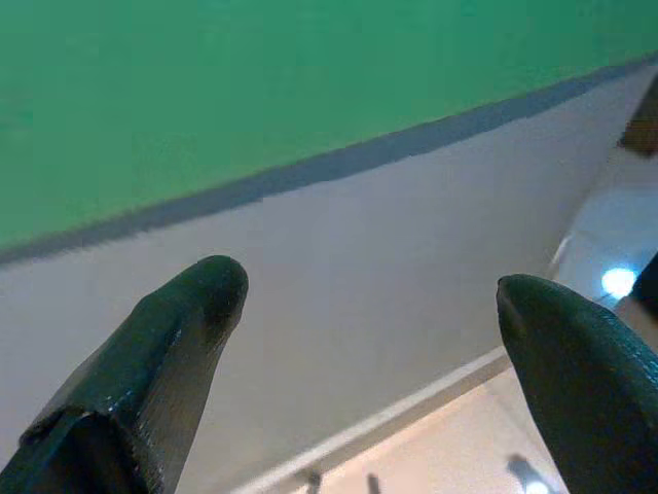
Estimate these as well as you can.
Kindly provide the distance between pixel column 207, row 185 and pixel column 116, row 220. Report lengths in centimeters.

5.6 centimetres.

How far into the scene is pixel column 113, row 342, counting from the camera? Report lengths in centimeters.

6.7 centimetres.

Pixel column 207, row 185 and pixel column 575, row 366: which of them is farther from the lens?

Pixel column 207, row 185.

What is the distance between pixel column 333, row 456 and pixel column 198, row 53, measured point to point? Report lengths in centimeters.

64.2 centimetres.

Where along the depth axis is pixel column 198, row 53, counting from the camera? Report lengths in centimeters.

21.2 centimetres.

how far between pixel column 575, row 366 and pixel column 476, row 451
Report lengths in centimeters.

76.2 centimetres.

